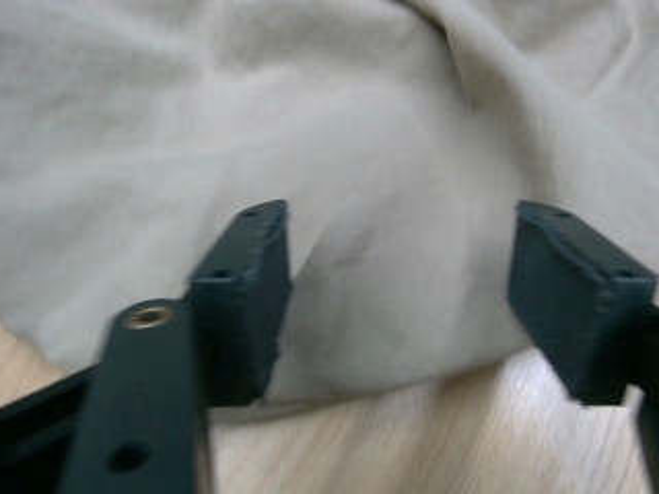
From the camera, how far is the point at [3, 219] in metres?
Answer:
0.113
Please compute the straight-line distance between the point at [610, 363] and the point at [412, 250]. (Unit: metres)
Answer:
0.052
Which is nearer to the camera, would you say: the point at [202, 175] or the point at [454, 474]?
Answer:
point at [454, 474]
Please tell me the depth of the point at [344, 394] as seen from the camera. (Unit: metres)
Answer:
0.099
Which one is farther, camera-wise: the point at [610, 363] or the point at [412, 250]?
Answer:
point at [412, 250]
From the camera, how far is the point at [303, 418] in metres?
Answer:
0.107
